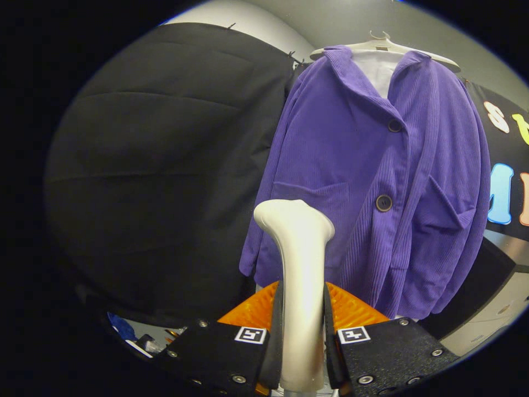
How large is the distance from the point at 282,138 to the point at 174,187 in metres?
0.509

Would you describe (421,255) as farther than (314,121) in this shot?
No

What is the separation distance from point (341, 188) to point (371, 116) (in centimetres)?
13.9

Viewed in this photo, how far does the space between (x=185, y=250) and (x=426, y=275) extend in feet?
2.716

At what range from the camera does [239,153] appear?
815mm

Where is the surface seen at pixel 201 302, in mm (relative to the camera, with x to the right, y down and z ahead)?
(-382, 622, 783)

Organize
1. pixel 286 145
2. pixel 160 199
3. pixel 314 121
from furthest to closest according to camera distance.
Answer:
pixel 160 199 → pixel 286 145 → pixel 314 121

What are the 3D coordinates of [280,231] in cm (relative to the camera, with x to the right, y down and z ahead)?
(1.3, 3.2, 15.2)

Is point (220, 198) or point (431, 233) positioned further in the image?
point (220, 198)

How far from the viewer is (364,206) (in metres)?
0.214

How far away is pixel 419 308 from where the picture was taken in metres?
0.142

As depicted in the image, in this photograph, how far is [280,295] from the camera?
0.111 m

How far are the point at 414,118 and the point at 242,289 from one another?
113.2cm

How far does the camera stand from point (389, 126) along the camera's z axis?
0.616 ft

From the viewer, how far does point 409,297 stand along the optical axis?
0.158 meters

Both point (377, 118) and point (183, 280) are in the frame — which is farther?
point (183, 280)

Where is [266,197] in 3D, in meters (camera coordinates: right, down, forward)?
(0.004, -0.002, 0.372)

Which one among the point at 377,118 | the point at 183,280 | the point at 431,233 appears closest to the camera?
the point at 431,233

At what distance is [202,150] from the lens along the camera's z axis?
2.288 feet

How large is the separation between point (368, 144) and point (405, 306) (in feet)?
0.958

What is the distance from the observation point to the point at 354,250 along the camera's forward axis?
0.216m

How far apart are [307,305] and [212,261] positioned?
816 mm

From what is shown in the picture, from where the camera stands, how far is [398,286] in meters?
0.149
